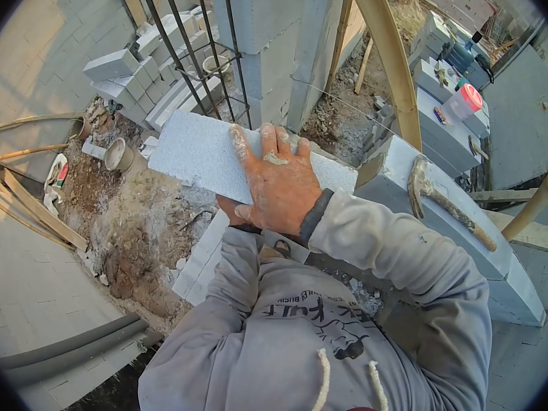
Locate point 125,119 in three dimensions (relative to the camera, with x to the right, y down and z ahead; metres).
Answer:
(-1.573, -0.886, 1.675)

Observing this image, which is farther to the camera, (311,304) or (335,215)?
(311,304)

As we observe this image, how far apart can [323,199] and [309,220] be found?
26 millimetres

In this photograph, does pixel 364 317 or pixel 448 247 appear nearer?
pixel 448 247

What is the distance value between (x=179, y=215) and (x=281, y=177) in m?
1.474

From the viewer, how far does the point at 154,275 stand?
4.762 feet

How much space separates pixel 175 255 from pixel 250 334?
1.440 metres

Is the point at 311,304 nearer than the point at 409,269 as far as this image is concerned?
No

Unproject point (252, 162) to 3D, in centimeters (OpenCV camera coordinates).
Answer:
(-2.6, -5.2, 24.8)

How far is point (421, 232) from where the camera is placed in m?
0.189

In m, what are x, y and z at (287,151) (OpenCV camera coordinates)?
(0.017, -0.067, 0.254)

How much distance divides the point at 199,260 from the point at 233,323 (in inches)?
33.50

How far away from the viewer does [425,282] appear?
0.172 m

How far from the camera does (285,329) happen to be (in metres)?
0.226

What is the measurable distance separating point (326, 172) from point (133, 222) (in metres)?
1.762

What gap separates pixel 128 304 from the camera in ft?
4.730

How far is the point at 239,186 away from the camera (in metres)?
0.277

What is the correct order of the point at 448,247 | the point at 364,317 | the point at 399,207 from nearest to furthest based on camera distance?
1. the point at 448,247
2. the point at 364,317
3. the point at 399,207

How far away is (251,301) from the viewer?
36.7cm

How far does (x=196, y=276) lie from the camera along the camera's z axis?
1030mm

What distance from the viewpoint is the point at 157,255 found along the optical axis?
1.481 metres

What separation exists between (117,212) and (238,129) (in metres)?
1.870

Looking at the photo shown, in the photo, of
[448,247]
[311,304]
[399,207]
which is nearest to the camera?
[448,247]
